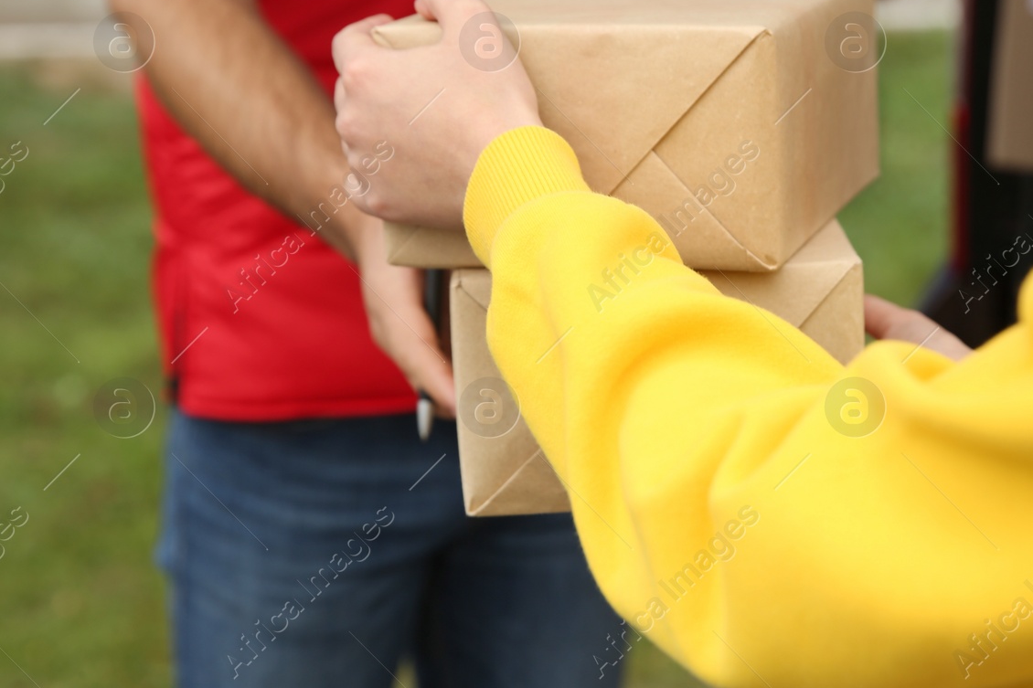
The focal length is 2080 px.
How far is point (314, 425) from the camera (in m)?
1.549
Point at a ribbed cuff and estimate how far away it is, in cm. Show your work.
Position in the image: (516, 179)
Edge pixels: (465, 227), (560, 137)
Size in pixels = √((560 - 465)² + (227 - 137)²) = 131 px
Physical size ≈ 7.0 cm
Distance from the camera = focal length × physical size / size in pixels = 2080 × 7.0 / 131 = 111.1 cm
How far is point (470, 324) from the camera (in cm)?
122.1
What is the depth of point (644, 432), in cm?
102.6
